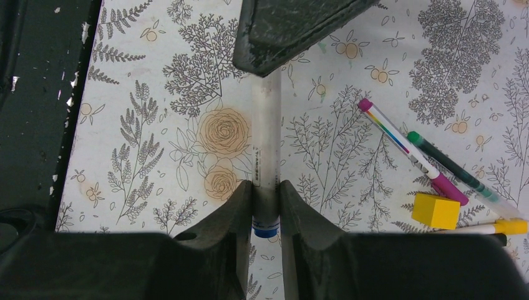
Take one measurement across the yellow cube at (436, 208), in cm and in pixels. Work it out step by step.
Real size: about 2.7 cm
Edges: (432, 227), (439, 196)
Apparent size = sqrt((439 - 432)^2 + (227 - 196)^2) = 32 px
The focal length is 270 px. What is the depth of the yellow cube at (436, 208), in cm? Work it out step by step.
Depth = focal length * real size / apparent size = 270 * 2.7 / 32 = 22.8 cm
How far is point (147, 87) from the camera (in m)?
0.206
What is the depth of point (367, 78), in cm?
23.5
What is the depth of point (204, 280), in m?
0.049
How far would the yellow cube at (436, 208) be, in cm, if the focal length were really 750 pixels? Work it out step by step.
Depth = focal length * real size / apparent size = 750 * 2.7 / 32 = 63.3 cm
